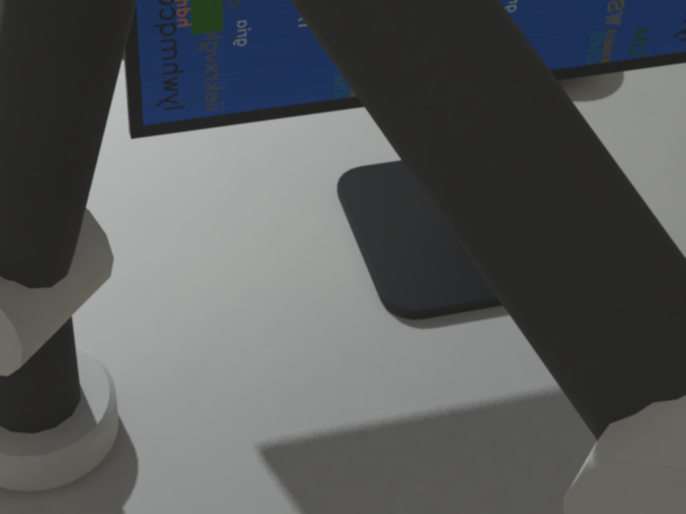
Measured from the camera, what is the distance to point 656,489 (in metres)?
0.48

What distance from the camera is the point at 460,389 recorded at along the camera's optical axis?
1050mm

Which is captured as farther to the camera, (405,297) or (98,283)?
(405,297)

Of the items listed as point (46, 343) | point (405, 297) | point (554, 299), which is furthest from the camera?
point (405, 297)

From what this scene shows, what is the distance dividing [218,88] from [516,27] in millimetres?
485

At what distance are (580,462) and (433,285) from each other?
0.599 feet

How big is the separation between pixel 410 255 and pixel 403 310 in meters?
0.06

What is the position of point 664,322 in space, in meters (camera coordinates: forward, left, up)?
(0.503, -0.109, -0.022)

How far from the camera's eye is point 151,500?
96.9 cm

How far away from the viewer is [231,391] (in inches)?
40.91

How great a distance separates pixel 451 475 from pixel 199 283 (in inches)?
9.84

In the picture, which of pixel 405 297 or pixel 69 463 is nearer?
pixel 69 463

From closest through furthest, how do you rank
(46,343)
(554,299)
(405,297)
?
(554,299), (46,343), (405,297)

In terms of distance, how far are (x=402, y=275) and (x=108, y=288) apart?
0.722 feet

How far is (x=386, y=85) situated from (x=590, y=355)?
0.12 m

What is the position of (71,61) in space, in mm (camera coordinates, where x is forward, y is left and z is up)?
(717, 131, 94)

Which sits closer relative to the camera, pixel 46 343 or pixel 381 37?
pixel 381 37

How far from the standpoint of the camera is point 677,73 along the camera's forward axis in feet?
4.37

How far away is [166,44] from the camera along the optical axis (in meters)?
0.96

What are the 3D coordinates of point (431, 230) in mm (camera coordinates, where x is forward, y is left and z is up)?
(1153, -69, 20)

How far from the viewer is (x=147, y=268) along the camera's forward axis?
1123 millimetres

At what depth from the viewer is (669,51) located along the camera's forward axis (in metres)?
1.09

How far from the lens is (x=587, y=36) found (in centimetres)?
105.6
